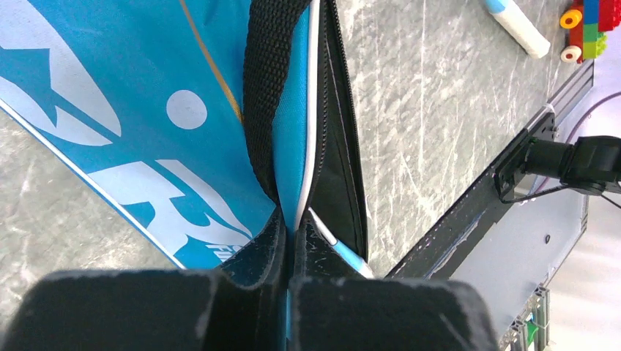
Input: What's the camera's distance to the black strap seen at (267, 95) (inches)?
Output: The z-distance from the camera to the black strap seen at (267, 95) is 4.9 inches.
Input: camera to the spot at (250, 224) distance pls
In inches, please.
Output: Relative to the camera, the spot at (250, 224) sits at a depth of 10.9 inches.
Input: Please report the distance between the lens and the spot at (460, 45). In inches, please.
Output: From the lens, the spot at (460, 45) is about 16.0 inches away.
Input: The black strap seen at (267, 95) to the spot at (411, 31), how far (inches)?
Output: The spot at (411, 31) lies at a distance from the black strap seen at (267, 95) of about 11.6 inches.
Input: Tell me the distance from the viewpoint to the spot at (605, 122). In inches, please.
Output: The scene depth at the spot at (605, 122) is 28.1 inches.
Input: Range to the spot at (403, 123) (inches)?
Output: The camera sees the spot at (403, 123) at a depth of 15.0 inches.
